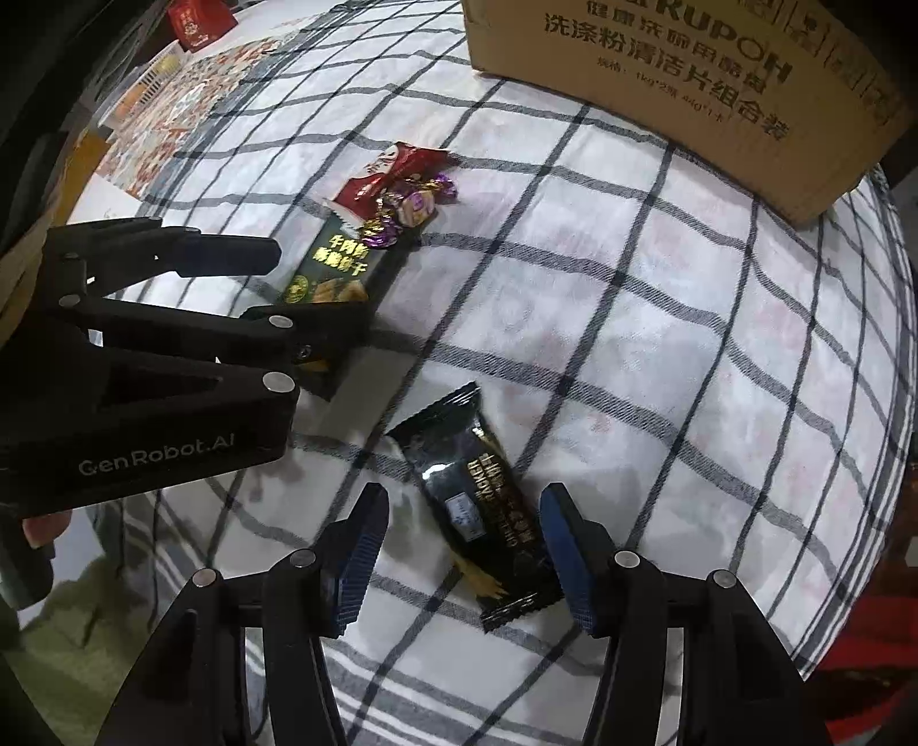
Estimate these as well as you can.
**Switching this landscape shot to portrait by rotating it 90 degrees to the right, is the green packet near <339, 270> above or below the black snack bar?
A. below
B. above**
B. above

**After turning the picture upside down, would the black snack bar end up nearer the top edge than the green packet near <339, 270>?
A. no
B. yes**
B. yes

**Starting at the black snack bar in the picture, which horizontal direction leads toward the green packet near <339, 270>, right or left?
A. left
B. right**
A. left

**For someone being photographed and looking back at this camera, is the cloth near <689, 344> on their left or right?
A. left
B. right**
A. left

